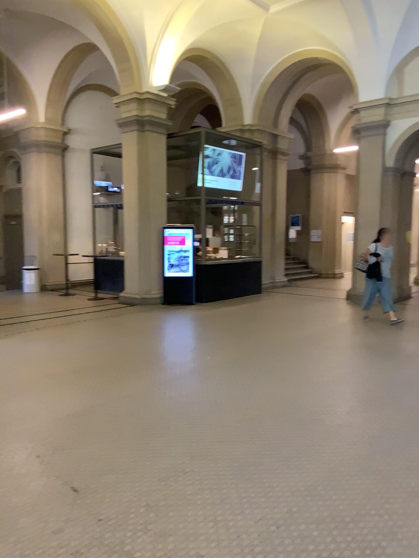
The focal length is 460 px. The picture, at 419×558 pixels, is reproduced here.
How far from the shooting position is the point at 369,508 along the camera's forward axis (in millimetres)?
2725

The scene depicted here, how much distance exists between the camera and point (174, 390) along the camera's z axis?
4.69 meters

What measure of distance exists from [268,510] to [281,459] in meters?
0.61

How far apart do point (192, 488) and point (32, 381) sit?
2632 millimetres

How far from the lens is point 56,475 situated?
10.1 feet

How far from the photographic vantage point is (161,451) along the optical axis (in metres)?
3.42

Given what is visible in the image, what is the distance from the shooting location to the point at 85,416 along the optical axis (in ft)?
13.2

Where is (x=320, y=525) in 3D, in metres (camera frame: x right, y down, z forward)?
(0.62, 1.40, 2.57)

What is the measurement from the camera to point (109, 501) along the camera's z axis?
2785 mm

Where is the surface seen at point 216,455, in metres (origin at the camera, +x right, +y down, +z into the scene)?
(0.05, 1.32, 3.36)

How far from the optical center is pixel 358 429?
12.5 ft

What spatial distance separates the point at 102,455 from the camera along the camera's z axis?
3.35 metres

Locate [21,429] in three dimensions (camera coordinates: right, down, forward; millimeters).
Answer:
(-1514, 1271, 3762)

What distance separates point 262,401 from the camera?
443 centimetres
